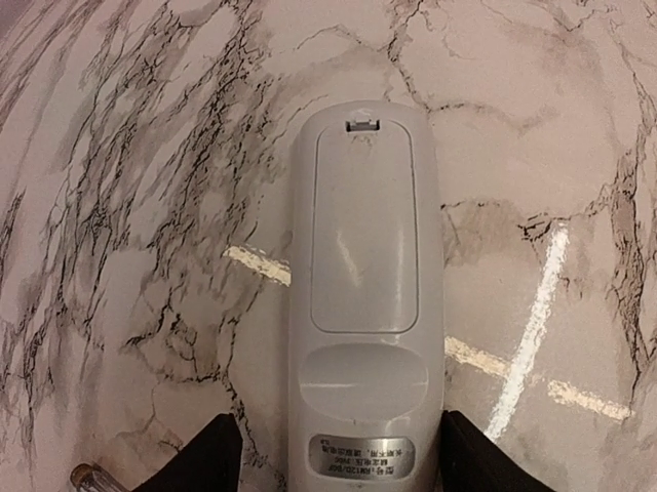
distance from camera to pixel [231, 191]: 124 millimeters
d(pixel [414, 123], pixel [75, 380]): 171 millimeters
direct distance pixel [266, 310]–pixel [231, 191]: 46 millimeters
